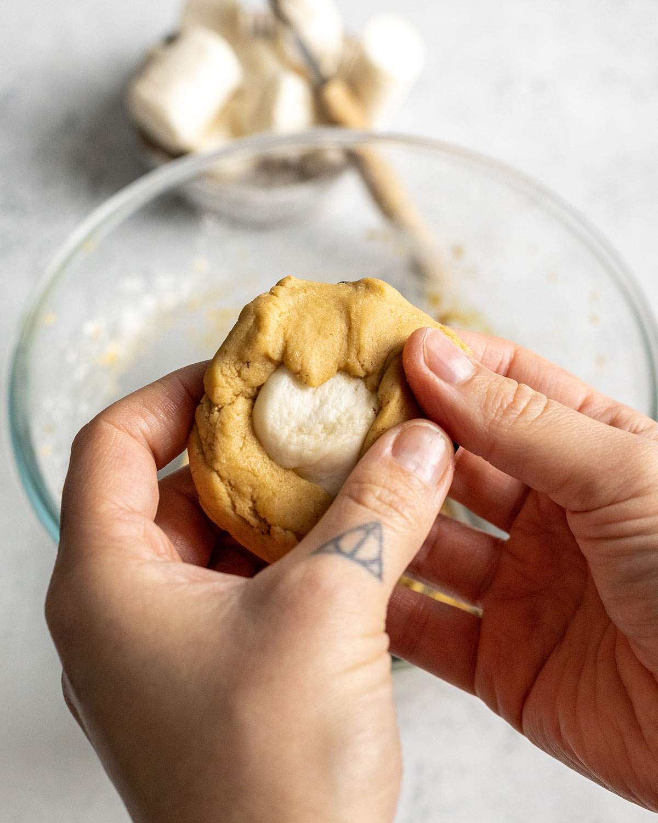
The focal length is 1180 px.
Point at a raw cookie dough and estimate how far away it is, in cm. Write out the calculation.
Pixel: (314, 359)
Edge pixels: (215, 522), (371, 280)
Size in pixels = √((371 - 215)² + (522 - 280)²) = 288 px
Real size ≈ 6.9 cm
Depth = focal length · real size / size in pixels = 1180 · 6.9 / 288 = 28.3 cm
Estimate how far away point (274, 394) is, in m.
0.283
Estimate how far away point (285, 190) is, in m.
0.415
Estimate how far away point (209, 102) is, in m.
0.428
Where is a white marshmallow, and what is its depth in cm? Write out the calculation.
Pixel: (184, 89)
Edge pixels: (149, 136), (220, 36)
Size in pixels = √((220 - 149)² + (136 - 36)²) = 123 px
Real size ≈ 4.4 cm
Depth = focal length · real size / size in pixels = 1180 · 4.4 / 123 = 42.2 cm
